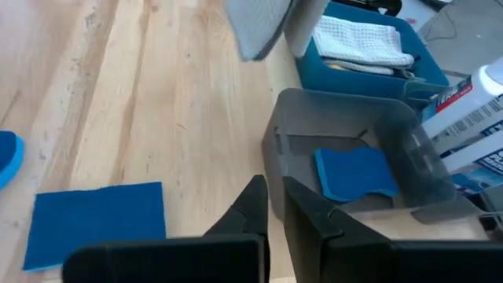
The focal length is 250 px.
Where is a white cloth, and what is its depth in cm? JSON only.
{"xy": [358, 42], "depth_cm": 42.7}
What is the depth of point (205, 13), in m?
0.446
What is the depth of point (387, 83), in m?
0.379
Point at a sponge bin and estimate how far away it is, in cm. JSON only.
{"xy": [332, 121], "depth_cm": 34.5}
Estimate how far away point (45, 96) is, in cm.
28.4
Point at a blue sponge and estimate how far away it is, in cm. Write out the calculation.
Location: (355, 175)
Edge pixels: (354, 150), (359, 197)
Size in pixels = √((359 − 354)² + (197 − 150)²) = 47 px
Actual size ≈ 6.4 cm
Distance = focal length × actual size ÷ size in pixels = 250 × 6.4 ÷ 47 = 34.0 cm
